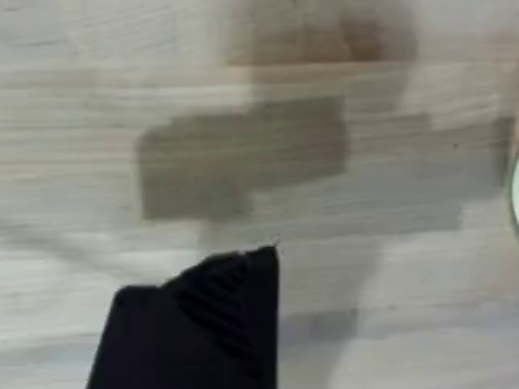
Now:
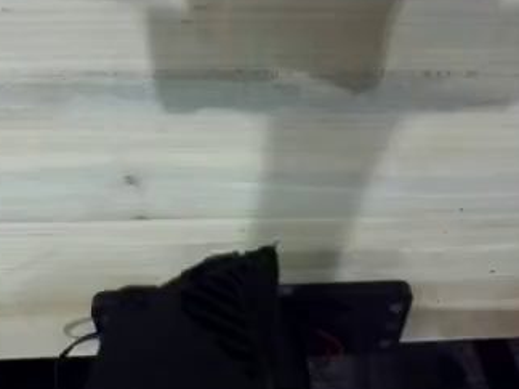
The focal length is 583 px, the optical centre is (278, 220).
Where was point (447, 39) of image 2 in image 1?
[364, 283]
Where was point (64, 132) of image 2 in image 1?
[55, 385]
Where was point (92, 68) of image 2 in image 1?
[81, 330]
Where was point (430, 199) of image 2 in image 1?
out of view
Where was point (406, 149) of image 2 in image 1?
[349, 373]
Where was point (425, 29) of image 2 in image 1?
[345, 278]
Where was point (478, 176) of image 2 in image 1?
out of view
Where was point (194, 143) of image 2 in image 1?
hidden
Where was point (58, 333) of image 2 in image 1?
out of view
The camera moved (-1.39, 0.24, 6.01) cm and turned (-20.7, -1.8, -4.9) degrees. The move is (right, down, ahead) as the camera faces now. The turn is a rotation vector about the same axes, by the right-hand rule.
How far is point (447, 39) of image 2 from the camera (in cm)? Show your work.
In image 1: (364, 283)
Lens distortion: small
With the camera's turn undone = (364, 283) rotated by (20.7, 1.8, 4.9) degrees = (389, 77)
Shift in x = 389 − 447 = -58 px
Pixels from centre = 389 − 278 = 111 px
Depth = (focal length × move right − pixels from centre × move ahead) ÷ shift = (583 × (-1.39) − 111 × 6.01) ÷ (-58) = (-810.37 − 667.11) ÷ (-58) = -1477.48 ÷ (-58) = 25.5 cm
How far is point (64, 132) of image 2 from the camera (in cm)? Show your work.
In image 1: (55, 385)
Lens distortion: small
With the camera's turn undone = (55, 385) rotated by (20.7, 1.8, 4.9) degrees = (78, 152)
Shift in y = 152 − 132 = 20 px
Pixels from centre = 152 − 220 = -68 px
Depth = (focal length × move down − pixels from centre × move ahead) ÷ shift = (583 × 0.24 − (-68) × 6.01) ÷ 20 = (139.92 − (-408.68)) ÷ 20 = 548.6 ÷ 20 = 27.4 cm
